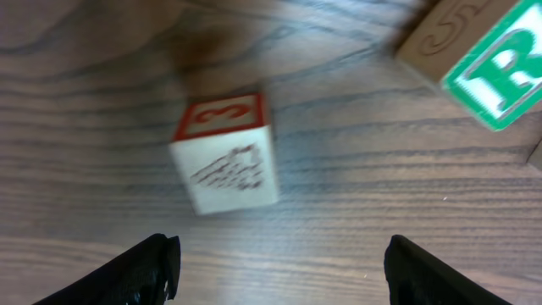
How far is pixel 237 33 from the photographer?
9.4 cm

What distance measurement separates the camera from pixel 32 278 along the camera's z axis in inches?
6.21

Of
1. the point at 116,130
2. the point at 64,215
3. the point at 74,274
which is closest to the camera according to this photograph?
the point at 116,130

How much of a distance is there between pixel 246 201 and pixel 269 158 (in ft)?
0.061

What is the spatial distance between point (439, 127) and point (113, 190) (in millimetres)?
149

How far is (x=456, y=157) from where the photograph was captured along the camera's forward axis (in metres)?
0.127

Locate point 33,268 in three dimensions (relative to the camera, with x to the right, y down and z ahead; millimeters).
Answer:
(-135, 65, 154)

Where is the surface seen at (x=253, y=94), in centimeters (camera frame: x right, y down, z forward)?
(-0.7, -2.2, 10.3)

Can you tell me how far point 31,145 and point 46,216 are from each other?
4.2 centimetres

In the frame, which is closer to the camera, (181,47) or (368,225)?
(181,47)

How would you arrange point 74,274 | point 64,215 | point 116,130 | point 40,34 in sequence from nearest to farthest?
point 40,34 < point 116,130 < point 64,215 < point 74,274

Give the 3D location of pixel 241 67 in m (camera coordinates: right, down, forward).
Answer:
(-0.011, -0.031, 0.100)

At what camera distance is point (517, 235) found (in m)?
0.161

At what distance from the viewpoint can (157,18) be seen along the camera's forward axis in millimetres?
90

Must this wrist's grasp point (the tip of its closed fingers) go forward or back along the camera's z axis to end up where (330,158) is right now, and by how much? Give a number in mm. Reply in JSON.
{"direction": "forward", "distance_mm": 28}

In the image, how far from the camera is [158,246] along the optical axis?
0.085 m

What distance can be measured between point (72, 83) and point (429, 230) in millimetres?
184

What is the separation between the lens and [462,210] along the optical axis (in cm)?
14.6

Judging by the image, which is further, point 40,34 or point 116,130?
point 116,130

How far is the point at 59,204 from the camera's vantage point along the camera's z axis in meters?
0.129

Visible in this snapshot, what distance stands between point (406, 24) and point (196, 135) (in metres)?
0.081

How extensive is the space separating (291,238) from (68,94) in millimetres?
121

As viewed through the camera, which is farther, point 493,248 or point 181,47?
point 493,248

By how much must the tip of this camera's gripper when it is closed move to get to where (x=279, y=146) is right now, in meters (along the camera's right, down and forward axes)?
(0.004, -0.036, 0.024)

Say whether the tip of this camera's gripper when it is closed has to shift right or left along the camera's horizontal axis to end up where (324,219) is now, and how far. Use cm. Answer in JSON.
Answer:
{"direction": "right", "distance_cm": 2.9}

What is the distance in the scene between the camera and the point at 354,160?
12.5 centimetres

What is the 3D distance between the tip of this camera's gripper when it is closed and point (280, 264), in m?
0.076
